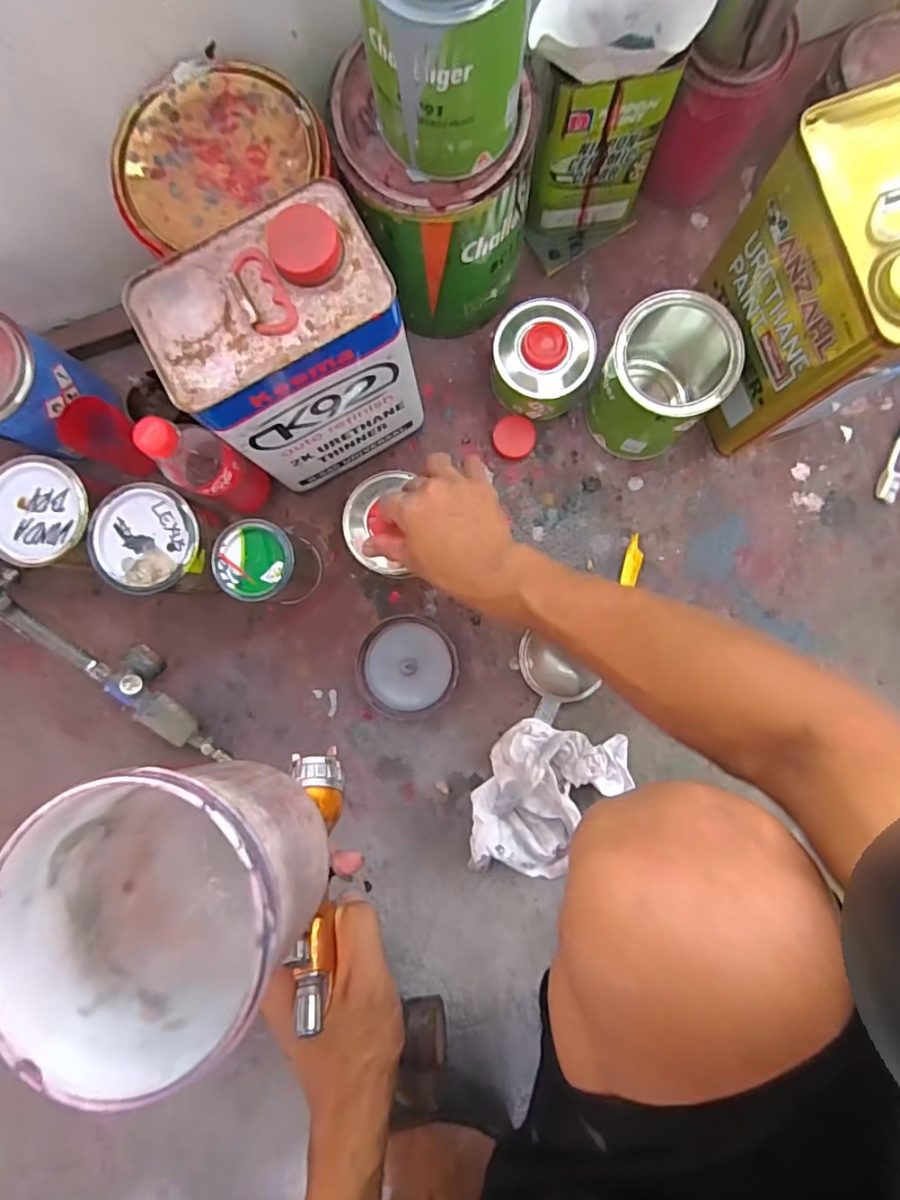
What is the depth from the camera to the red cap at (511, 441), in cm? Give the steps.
Opposite edges: (513, 414), (513, 461)
Actual size parallel to the image plane ≈ 5.1 cm
Size in pixels = 461 − 414 = 47 px
Focal length ≈ 570 px
Distance = focal length × actual size / size in pixels = 570 × 5.1 / 47 = 61.9 cm
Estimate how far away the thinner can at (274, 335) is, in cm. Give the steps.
Opposite edges: (221, 232), (349, 470)
Actual size parallel to the image plane ≈ 22.8 cm
Size in pixels = √((349 − 221)² + (470 − 232)²) = 270 px
Distance = focal length × actual size / size in pixels = 570 × 22.8 / 270 = 48.1 cm
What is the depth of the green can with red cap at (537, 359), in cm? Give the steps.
Opposite edges: (544, 297), (544, 420)
Actual size parallel to the image plane ≈ 12.8 cm
Size in pixels = 420 − 297 = 123 px
Distance = focal length × actual size / size in pixels = 570 × 12.8 / 123 = 59.3 cm
